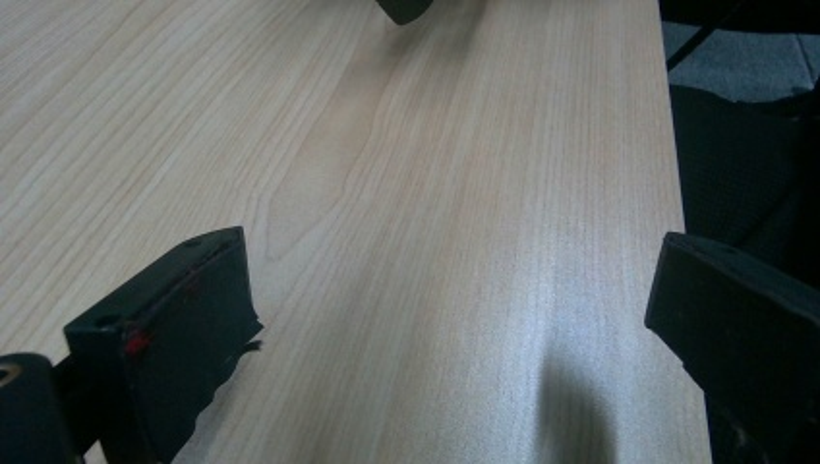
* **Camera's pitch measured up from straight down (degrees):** 34
